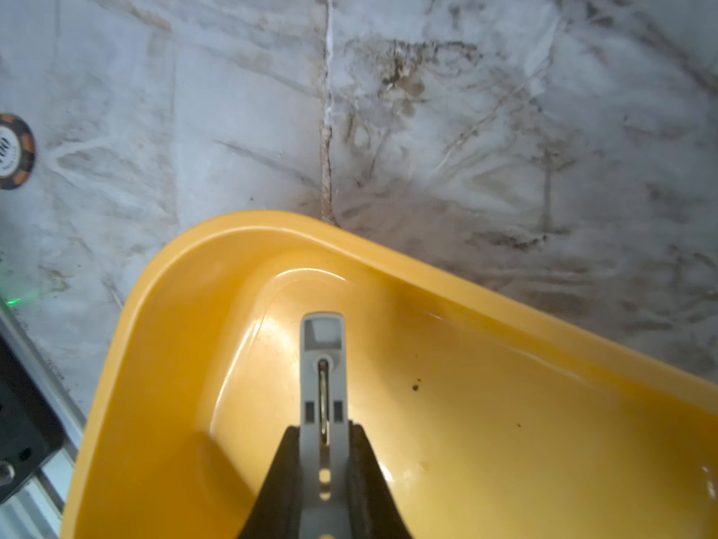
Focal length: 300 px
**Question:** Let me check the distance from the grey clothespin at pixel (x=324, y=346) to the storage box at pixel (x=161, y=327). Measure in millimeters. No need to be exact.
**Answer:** Approximately 63mm.

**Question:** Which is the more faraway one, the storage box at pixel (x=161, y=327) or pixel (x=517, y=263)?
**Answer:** Pixel (x=517, y=263) is the farther one.

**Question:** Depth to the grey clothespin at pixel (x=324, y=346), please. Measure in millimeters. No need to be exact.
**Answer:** 79mm from the camera.

